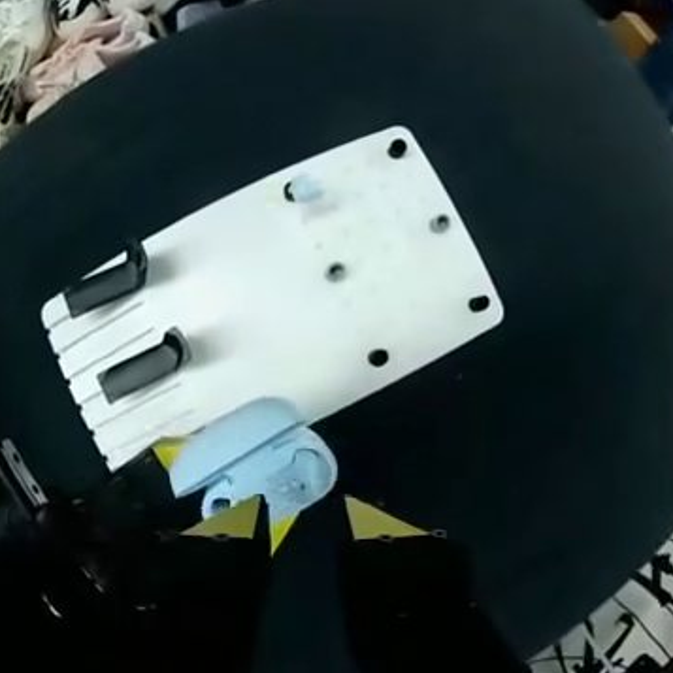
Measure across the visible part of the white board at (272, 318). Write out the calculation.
Actual size ≈ 15.8 cm
Endpoints: (215, 203), (322, 417)
Size in pixels = √((322 − 215)² + (417 − 203)²) = 239 px
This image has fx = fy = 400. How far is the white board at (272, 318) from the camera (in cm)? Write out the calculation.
Distance = focal length × actual size ÷ size in pixels = 400 × 15.8 ÷ 239 = 26.4 cm
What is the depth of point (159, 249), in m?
0.247
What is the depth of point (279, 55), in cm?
25.3
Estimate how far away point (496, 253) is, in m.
0.261
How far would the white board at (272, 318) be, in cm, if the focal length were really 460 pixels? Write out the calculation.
Distance = focal length × actual size ÷ size in pixels = 460 × 15.8 ÷ 239 = 30.4 cm
